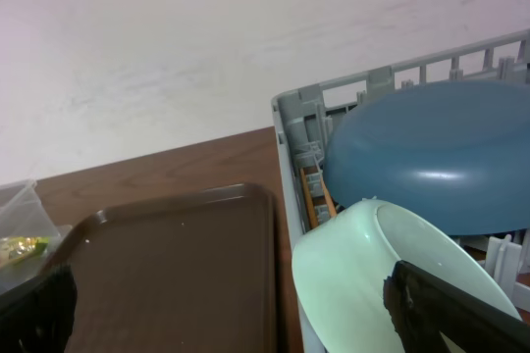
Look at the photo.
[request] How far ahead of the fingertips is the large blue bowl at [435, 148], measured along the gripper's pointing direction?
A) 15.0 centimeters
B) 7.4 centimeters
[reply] A)
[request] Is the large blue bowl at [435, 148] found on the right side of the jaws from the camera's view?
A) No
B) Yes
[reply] B)
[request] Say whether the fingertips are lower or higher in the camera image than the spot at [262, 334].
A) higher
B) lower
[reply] A)
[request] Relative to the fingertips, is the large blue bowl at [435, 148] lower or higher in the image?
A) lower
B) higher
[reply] B)
